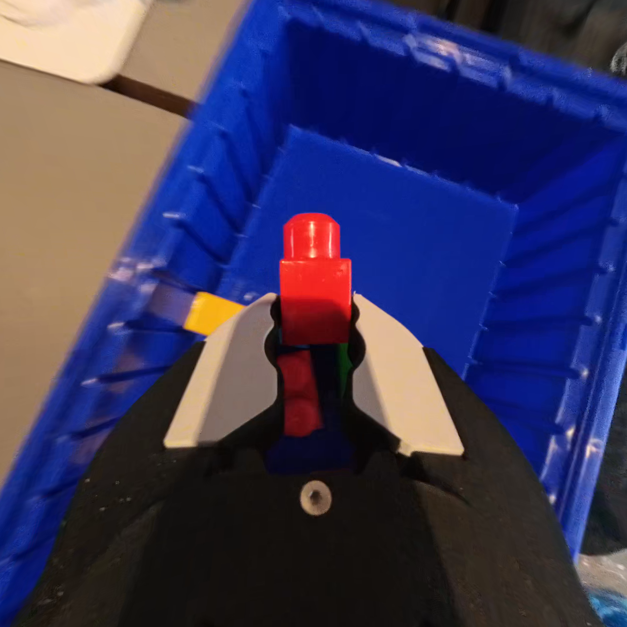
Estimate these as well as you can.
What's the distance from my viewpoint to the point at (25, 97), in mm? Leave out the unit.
266

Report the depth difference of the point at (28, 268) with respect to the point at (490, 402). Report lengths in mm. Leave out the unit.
50

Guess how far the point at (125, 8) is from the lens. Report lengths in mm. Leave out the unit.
276

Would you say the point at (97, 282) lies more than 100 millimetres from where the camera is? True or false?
True

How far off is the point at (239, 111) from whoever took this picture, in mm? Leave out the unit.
171

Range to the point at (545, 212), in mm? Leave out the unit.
216

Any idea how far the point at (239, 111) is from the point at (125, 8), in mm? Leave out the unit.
263

